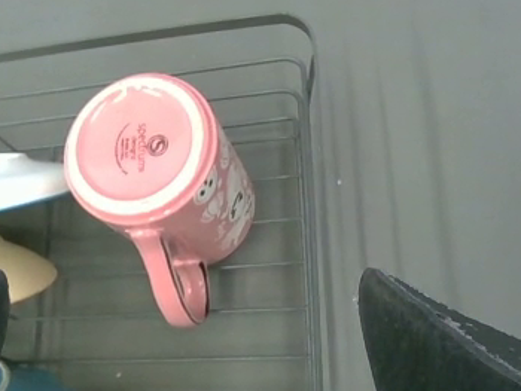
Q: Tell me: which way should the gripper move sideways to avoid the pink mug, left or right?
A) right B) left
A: A
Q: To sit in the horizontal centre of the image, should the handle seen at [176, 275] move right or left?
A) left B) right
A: B
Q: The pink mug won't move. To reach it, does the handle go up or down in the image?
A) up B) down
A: A
